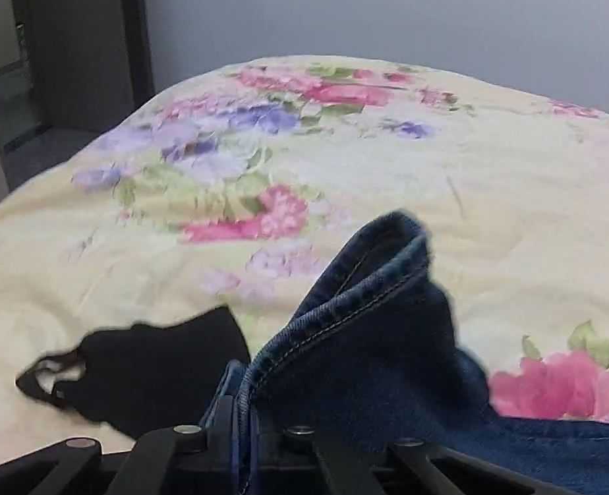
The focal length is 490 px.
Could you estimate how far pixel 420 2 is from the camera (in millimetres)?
1757

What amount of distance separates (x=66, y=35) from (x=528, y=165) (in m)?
2.216

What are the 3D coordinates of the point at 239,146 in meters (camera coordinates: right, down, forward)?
(-0.071, -0.113, 0.539)

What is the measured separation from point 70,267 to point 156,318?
0.091 meters

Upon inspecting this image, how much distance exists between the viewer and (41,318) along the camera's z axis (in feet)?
1.001

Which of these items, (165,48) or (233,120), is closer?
(233,120)

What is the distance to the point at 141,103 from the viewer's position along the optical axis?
202.7 cm

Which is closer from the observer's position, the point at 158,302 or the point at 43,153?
the point at 158,302

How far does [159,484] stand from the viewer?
73 mm

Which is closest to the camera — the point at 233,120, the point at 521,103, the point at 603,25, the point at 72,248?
the point at 72,248

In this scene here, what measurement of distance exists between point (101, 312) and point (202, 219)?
135mm

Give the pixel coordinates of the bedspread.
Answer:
[511,194]

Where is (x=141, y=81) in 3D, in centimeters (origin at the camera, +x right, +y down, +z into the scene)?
(-69.2, -73.9, 197.8)

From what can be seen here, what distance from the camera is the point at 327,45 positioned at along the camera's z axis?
1958 mm

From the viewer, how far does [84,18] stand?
192.2cm

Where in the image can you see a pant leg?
[379, 326]

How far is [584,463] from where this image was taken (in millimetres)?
235

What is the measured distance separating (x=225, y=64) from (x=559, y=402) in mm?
2136

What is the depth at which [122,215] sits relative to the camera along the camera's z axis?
1.361 feet
